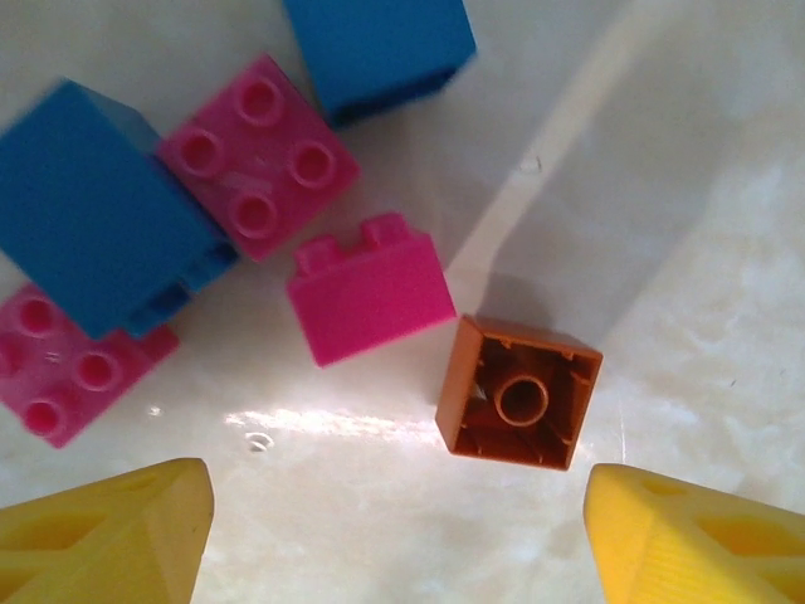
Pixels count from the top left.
On a slide of this picture viewed from its printed side, which way from the upturned brown lego near (520, 393) is the blue lego near (101, 227), left or right? Answer: Left.
Mirror this picture across its horizontal midline: is the blue lego near (101, 227) now right or left of centre? Answer: Left.
Horizontally in the camera view, the space between the magenta lego near (370, 287) and the upturned brown lego near (520, 393) lies on which side of the upturned brown lego near (520, 393), right or left? Answer: Left.
Which side of the photo, bottom or top, should a crop start from so that the blue lego near (101, 227) disappears before the upturned brown lego near (520, 393)? Answer: Top.
